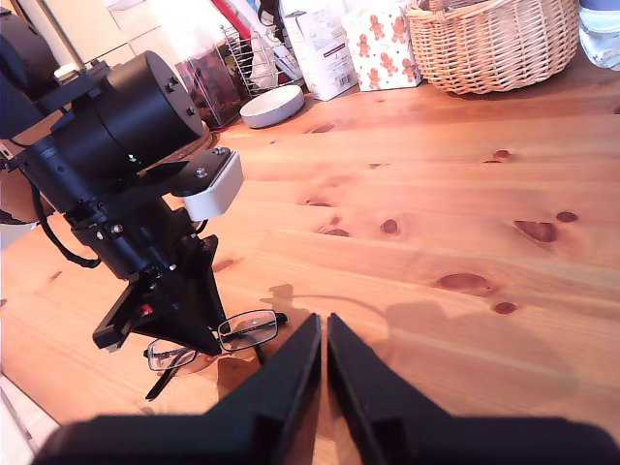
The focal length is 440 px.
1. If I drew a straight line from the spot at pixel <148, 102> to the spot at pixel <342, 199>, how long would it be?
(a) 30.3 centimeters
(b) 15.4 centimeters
(a)
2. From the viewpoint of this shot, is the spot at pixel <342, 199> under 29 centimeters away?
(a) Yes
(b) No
(b)
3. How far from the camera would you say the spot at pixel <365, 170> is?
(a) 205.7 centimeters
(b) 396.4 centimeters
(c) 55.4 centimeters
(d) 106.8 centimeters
(c)
